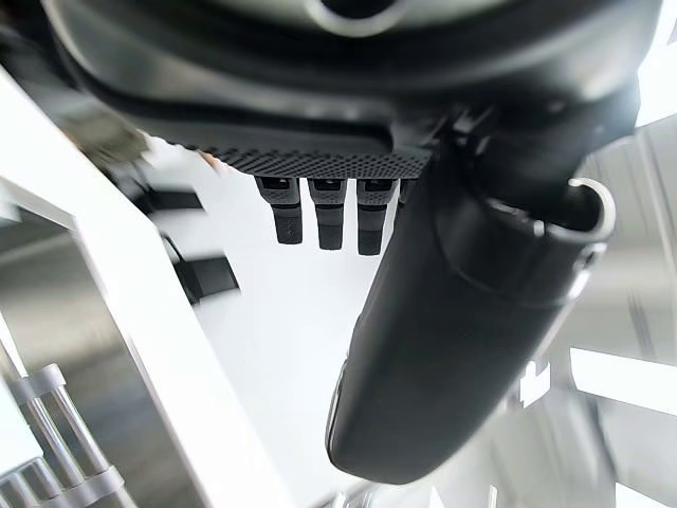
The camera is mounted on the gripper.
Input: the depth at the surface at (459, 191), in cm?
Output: 4.8 cm
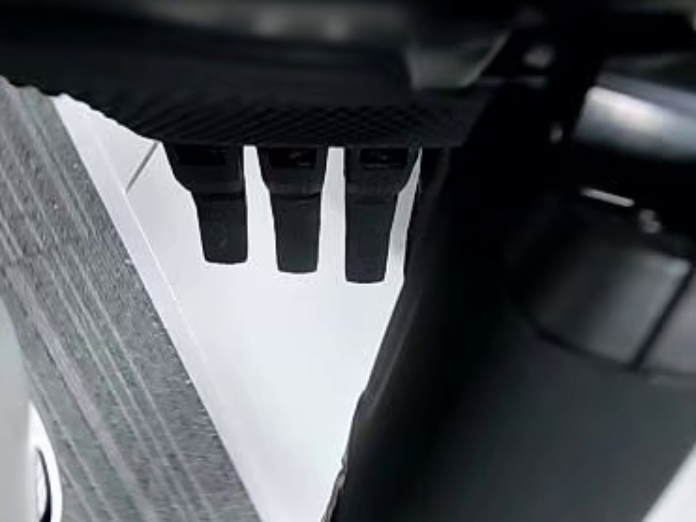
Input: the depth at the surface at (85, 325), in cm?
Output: 55.9 cm
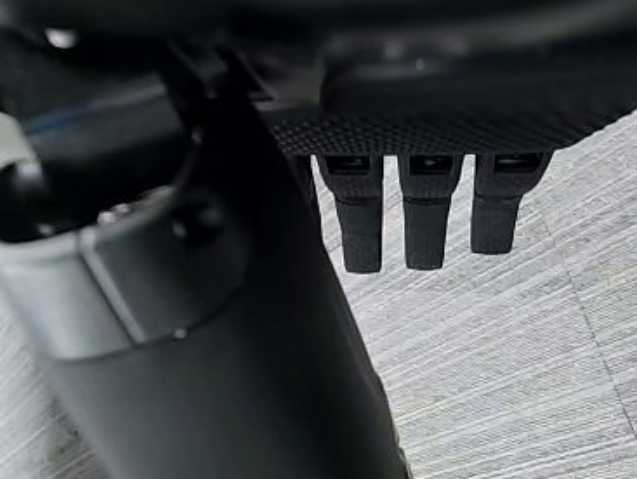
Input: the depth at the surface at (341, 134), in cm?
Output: 7.9 cm
